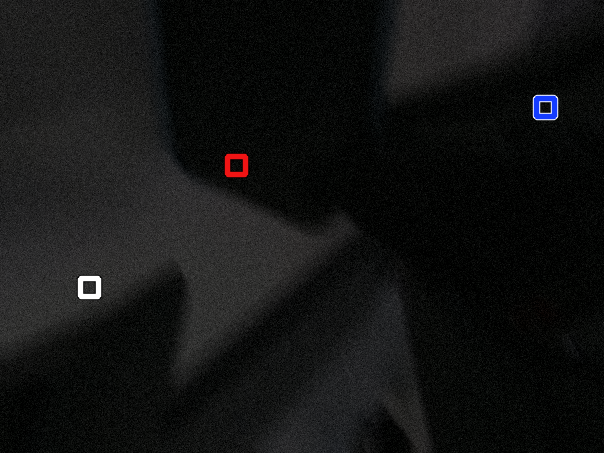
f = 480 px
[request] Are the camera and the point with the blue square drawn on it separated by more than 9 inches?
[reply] No.
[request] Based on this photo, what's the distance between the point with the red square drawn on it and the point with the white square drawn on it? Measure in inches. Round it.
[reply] 3
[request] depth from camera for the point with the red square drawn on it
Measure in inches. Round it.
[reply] 6
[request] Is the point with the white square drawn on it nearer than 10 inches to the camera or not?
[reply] Yes.
